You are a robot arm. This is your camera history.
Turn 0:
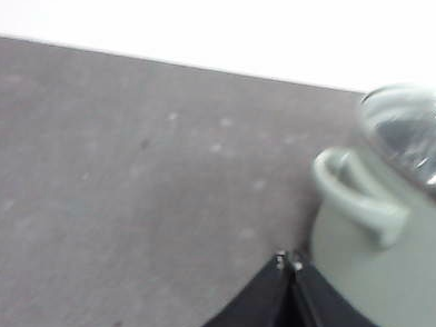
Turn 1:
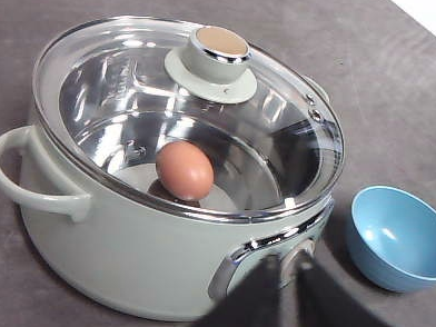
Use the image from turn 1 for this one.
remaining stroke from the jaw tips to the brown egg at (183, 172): 26.3 cm
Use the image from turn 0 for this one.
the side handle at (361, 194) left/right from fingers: right by 4.4 cm
